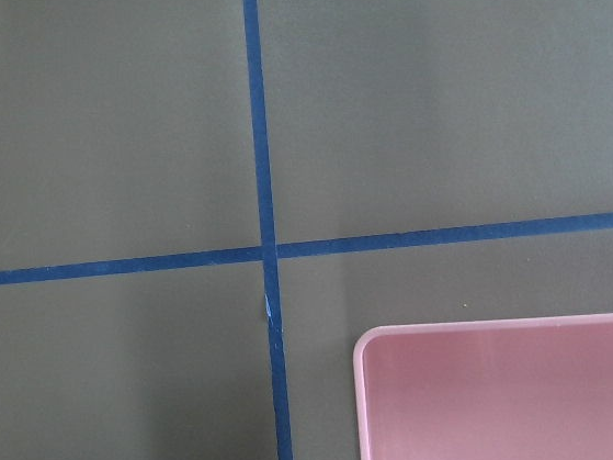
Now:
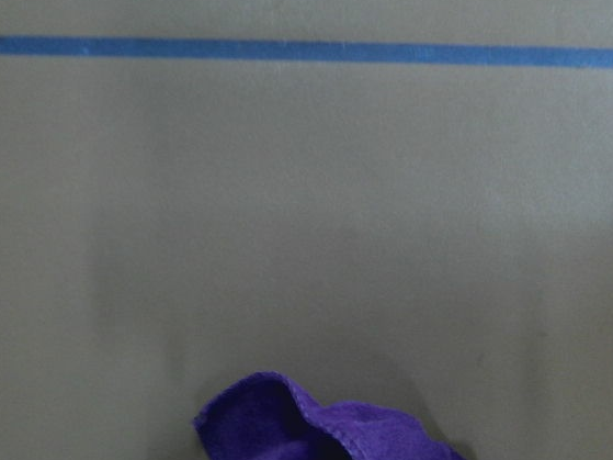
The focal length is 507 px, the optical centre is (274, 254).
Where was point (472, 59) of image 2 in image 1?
[134, 270]
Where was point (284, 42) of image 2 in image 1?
[10, 273]
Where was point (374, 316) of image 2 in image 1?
[80, 457]
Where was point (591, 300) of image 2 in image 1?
[228, 435]
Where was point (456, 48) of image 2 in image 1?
[123, 263]
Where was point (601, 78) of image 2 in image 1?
[225, 272]
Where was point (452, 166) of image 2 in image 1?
[125, 347]
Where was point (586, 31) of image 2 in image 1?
[212, 239]
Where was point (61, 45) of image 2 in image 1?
out of view
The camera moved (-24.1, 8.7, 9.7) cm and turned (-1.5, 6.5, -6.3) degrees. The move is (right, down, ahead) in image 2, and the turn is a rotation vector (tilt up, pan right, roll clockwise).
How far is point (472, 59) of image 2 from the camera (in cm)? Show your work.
In image 1: (134, 270)
Lens distortion: small
Corrected for the turn = (134, 270) rotated by (1.5, -6.5, 6.3) degrees = (70, 238)
Shift in x = 70 − 472 = -402 px
Pixels from centre = 70 − 274 = -204 px
Depth = (focal length × move right − pixels from centre × move ahead) / shift = (507 × (-24.1) − (-204) × 9.7) / (-402) = (-12218.7 − (-1978.8)) / (-402) = -10239.9 / (-402) = 25.5 cm
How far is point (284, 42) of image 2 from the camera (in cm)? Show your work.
In image 1: (10, 273)
Lens distortion: small
Corrected for the turn = (10, 273) rotated by (1.5, -6.5, 6.3) degrees = (-68, 226)
Shift in x = -68 − 284 = -352 px
Pixels from centre = -68 − 274 = -342 px
Depth = (focal length × move right − pixels from centre × move ahead) / shift = (507 × (-24.1) − (-342) × 9.7) / (-352) = (-12218.7 − (-3317.4)) / (-352) = -8901.3 / (-352) = 25.3 cm
